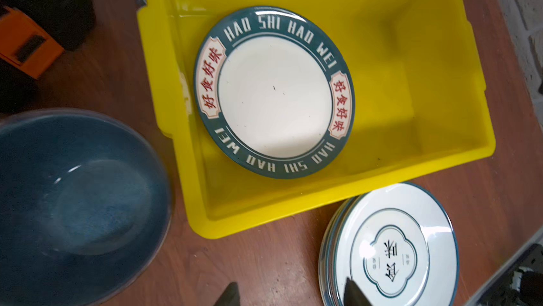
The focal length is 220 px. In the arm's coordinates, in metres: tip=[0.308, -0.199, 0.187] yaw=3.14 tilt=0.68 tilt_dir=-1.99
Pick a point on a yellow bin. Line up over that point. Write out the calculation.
Yellow bin: pixel (391, 15)
Where the gripper would land: (245, 236)
Offset right in the picture ≈ 0.218 m
Offset up in the picture ≈ 0.313 m
Picture right, in the arm's axes = (cos(yaw), sin(yaw)) = (cos(3.14), sin(3.14)) = (-1.000, 0.002)
Picture up, in the arm's axes = (-sin(yaw), cos(yaw)) = (-0.002, -1.000)
Move = offset right × picture right + offset up × picture up = 0.218 × (-1.000, 0.002) + 0.313 × (-0.002, -1.000) = (-0.219, -0.313) m
Target = tip + move = (0.308, -0.199) + (-0.219, -0.313) = (0.089, -0.512) m
Length of the move = √((-0.219)² + (-0.313)²) = 0.382 m
Lined up before the move (within 0.02 m)? 0.382 ≥ 0.02, so no
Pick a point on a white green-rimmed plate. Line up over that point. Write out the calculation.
White green-rimmed plate: pixel (273, 87)
Where the gripper would land: (245, 236)
Offset right in the picture ≈ 0.028 m
Offset up in the picture ≈ 0.170 m
Picture right, in the arm's axes = (cos(yaw), sin(yaw)) = (cos(3.14), sin(3.14)) = (-1.000, 0.002)
Picture up, in the arm's axes = (-sin(yaw), cos(yaw)) = (-0.002, -1.000)
Move = offset right × picture right + offset up × picture up = 0.028 × (-1.000, 0.002) + 0.170 × (-0.002, -1.000) = (-0.028, -0.170) m
Target = tip + move = (0.308, -0.199) + (-0.028, -0.170) = (0.280, -0.369) m
Length of the move = √((-0.028)² + (-0.170)²) = 0.172 m
Lined up before the move (within 0.02 m)? 0.172 ≥ 0.02, so no
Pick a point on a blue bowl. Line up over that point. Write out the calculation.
Blue bowl: pixel (82, 198)
Where the gripper would land: (245, 236)
Offset right in the picture ≈ -0.155 m
Offset up in the picture ≈ 0.042 m
Picture right, in the arm's axes = (cos(yaw), sin(yaw)) = (cos(3.14), sin(3.14)) = (-1.000, 0.002)
Picture up, in the arm's axes = (-sin(yaw), cos(yaw)) = (-0.002, -1.000)
Move = offset right × picture right + offset up × picture up = -0.155 × (-1.000, 0.002) + 0.042 × (-0.002, -1.000) = (0.155, -0.042) m
Target = tip + move = (0.308, -0.199) + (0.155, -0.042) = (0.463, -0.241) m
Length of the move = √(0.155² + (-0.042)²) = 0.161 m
Lined up before the move (within 0.02 m)? 0.161 ≥ 0.02, so no
